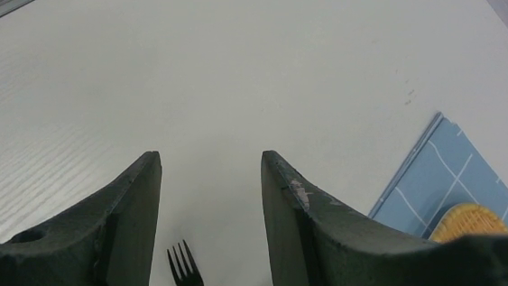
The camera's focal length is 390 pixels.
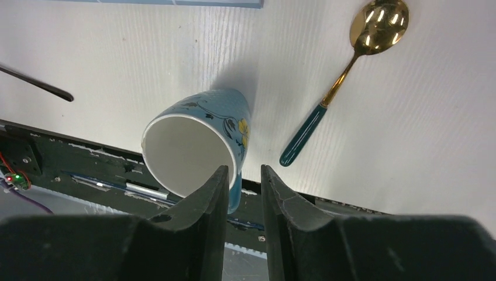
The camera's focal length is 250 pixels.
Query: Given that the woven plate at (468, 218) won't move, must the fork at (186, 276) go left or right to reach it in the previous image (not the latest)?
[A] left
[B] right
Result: B
